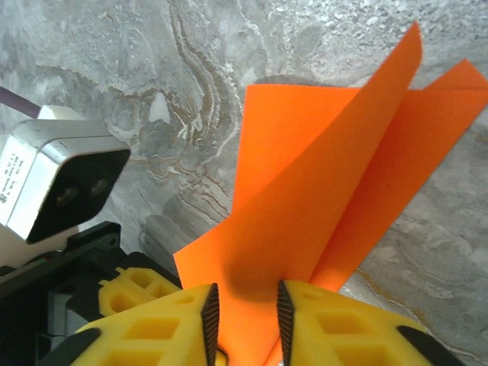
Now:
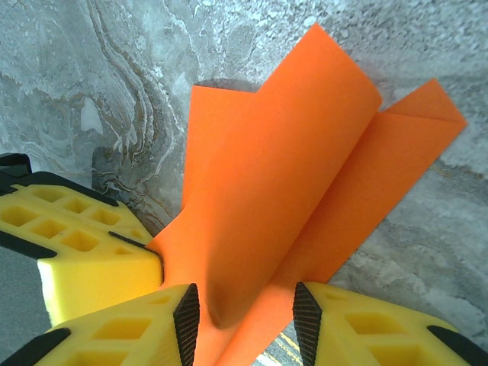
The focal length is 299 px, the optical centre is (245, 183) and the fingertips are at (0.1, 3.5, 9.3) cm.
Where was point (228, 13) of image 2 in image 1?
[298, 16]
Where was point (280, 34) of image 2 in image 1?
[345, 32]
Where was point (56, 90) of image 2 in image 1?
[129, 87]
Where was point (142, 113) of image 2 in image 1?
[209, 103]
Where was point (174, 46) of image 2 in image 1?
[246, 46]
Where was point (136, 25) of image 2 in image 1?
[213, 30]
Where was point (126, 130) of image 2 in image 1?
[193, 118]
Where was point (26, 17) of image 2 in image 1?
[112, 27]
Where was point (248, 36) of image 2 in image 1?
[315, 35]
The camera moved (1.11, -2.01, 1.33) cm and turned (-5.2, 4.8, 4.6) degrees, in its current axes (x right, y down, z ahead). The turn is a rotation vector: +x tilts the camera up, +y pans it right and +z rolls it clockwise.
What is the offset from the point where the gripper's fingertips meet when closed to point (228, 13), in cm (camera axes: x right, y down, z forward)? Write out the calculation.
In image 1: (298, 16)
Lens distortion: small
Corrected for the turn = (298, 16) rotated by (5.2, -4.8, -4.6) degrees = (260, -23)
Parallax in y = -23 − 13 = -36 px
Pixels from centre = -23 − 183 = -206 px
Depth = (focal length × move down − pixels from centre × move ahead) / parallax = (299 × (-2.01) − (-206) × 1.33) / (-36) = (-600.99 − (-273.98)) / (-36) = -327.01 / (-36) = 9.1 cm
Right of the camera = (x − centre x) × depth / focal length = (228 − 245) × 9.1 / 299 = -0.5 cm
Down from the camera = (y − centre y) × depth / focal length = (13 − 183) × 9.1 / 299 = -5.2 cm
Offset = (right, down, depth) − fingertips = (-0.5, -5.2, 9.1) − (0.1, 3.5, 9.3) = (-0.6, -8.7, -0.2) cm
Is that point where the fingertips would close? no
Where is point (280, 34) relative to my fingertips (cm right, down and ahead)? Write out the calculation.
In image 1: (345, 32)
Lens distortion: small
Corrected for the turn = (345, 32) rotated by (5.2, -4.8, -4.6) degrees = (309, -7)
Parallax in y = -7 − 34 = -41 px
Pixels from centre = -7 − 183 = -190 px
Depth = (focal length × move down − pixels from centre × move ahead) / parallax = (299 × (-2.01) − (-190) × 1.33) / (-41) = (-600.99 − (-252.7)) / (-41) = -348.29 / (-41) = 8.5 cm
Right of the camera = (x − centre x) × depth / focal length = (280 − 245) × 8.5 / 299 = 1.0 cm
Down from the camera = (y − centre y) × depth / focal length = (34 − 183) × 8.5 / 299 = -4.2 cm
Offset = (right, down, depth) − fingertips = (1.0, -4.2, 8.5) − (0.1, 3.5, 9.3) = (0.9, -7.7, -0.8) cm
Is that point where the fingertips would close? no
